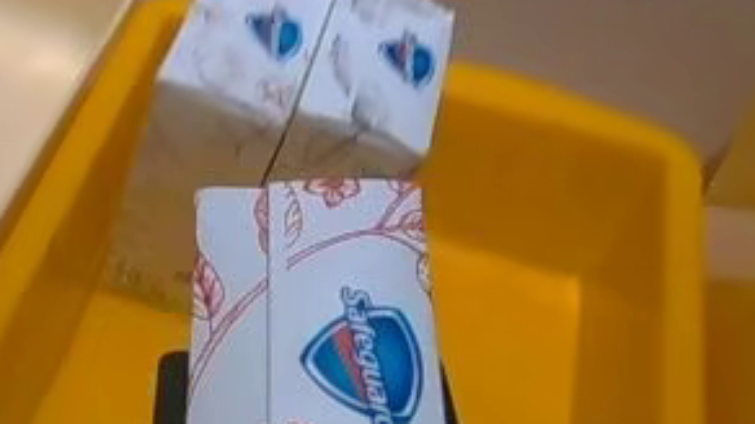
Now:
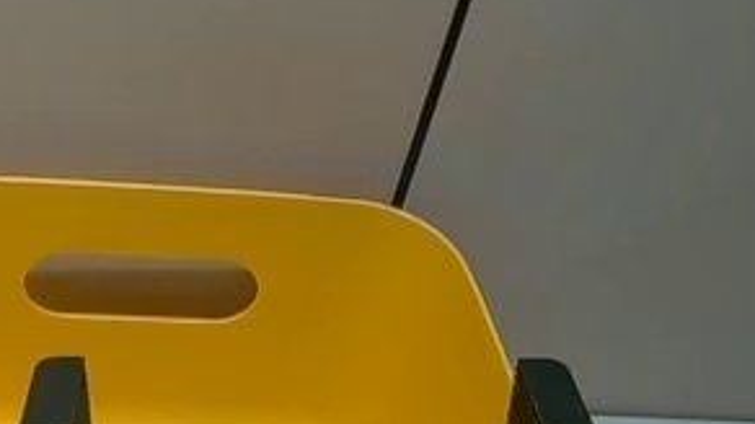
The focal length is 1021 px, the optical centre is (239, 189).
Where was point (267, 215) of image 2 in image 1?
out of view
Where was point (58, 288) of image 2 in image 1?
out of view
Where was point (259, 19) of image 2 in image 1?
out of view
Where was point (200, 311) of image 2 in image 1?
out of view
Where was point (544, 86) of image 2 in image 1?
out of view
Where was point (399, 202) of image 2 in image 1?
out of view
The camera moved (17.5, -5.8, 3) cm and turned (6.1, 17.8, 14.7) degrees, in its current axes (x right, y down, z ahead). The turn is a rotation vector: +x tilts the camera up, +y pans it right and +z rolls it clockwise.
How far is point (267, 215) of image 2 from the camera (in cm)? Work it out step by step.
Match in image 1: out of view, so can't triangulate
Depth by eye: about 34.2 cm
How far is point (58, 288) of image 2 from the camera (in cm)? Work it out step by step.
Match in image 1: out of view, so can't triangulate
Depth by eye: about 36.6 cm
